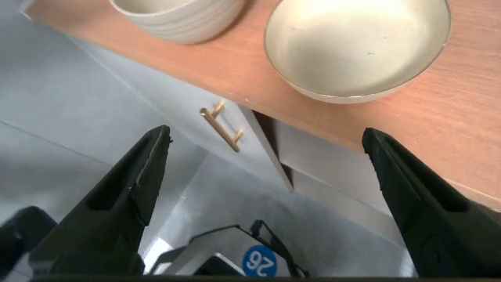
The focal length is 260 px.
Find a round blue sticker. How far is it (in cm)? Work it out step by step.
Location: (260, 258)
Edge pixels: (243, 260), (275, 260)
Size in the image = 275 - 243 = 32 px
Physical size ≈ 8.9 cm
Distance from the camera = focal length · physical size / size in the image = 260 · 8.9 / 32 = 72.3 cm
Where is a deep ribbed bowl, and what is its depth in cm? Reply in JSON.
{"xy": [185, 22], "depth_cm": 22.8}
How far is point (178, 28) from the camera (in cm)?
23.5
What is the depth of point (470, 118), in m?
0.18
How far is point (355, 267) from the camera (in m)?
0.81
